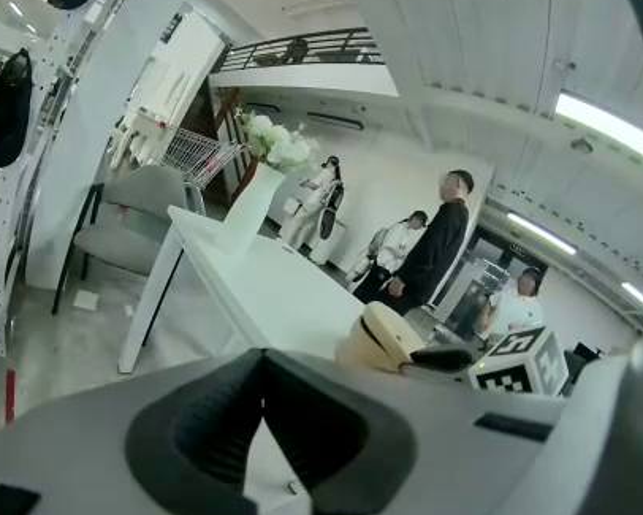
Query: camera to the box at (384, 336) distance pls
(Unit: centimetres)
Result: 36.3 centimetres
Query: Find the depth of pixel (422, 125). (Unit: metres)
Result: 2.865 metres
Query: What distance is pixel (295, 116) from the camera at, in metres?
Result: 4.345 metres
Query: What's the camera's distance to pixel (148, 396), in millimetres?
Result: 57 millimetres
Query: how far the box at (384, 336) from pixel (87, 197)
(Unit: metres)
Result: 1.115 metres
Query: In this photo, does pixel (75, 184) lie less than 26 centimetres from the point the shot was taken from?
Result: nope
